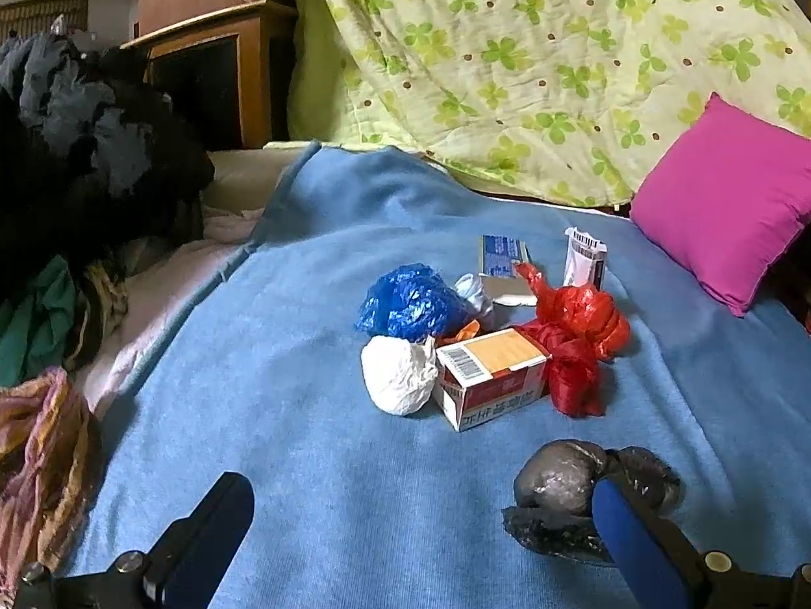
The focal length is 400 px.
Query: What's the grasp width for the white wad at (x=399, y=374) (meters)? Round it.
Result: 0.05 meters
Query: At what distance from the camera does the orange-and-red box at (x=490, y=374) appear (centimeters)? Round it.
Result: 27 centimeters
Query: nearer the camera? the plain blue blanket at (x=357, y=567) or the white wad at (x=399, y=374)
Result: the plain blue blanket
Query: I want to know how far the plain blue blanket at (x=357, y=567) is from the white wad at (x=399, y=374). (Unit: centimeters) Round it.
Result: 13 centimeters
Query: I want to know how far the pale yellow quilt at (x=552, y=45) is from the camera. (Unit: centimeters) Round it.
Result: 73 centimeters
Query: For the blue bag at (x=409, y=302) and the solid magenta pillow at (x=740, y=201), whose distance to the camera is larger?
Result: the solid magenta pillow
